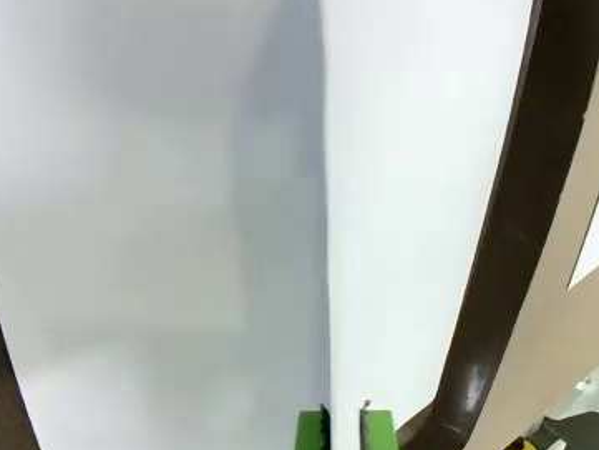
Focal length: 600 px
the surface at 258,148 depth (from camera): 173 mm
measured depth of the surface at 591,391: 889 mm
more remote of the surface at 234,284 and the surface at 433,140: the surface at 433,140
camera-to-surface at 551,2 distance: 232 mm
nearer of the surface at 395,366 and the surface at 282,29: the surface at 282,29
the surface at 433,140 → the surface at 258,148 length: 84 mm
